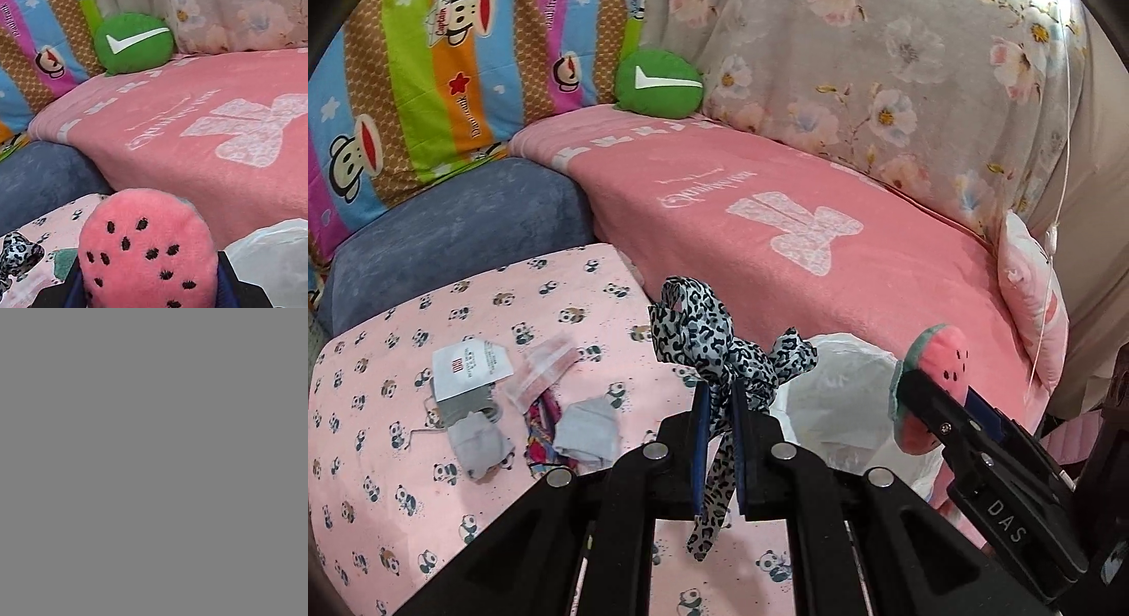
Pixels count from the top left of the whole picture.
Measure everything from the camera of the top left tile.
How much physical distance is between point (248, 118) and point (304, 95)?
14.7cm

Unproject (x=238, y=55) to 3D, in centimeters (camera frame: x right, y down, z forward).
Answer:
(30.5, -36.7, 100.4)

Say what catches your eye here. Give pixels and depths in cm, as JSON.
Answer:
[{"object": "pink watermelon plush", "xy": [149, 278], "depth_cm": 9.5}]

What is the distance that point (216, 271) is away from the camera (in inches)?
3.93

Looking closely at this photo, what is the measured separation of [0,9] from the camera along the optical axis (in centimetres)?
93.1

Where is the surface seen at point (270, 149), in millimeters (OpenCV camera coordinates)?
(181, -10, 435)

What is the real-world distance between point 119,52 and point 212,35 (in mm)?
412

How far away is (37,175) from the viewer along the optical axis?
0.832 metres

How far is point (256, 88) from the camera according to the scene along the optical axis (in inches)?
26.34

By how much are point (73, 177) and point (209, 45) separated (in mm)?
769

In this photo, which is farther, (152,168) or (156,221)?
(152,168)

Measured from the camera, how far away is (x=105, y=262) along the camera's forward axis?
3.97 inches

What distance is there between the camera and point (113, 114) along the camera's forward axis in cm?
83.6

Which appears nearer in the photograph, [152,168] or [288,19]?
[152,168]

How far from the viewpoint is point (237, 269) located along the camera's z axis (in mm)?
313

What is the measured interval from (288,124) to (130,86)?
66.8 centimetres

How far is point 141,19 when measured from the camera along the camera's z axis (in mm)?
1258

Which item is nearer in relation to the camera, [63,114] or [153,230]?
[153,230]
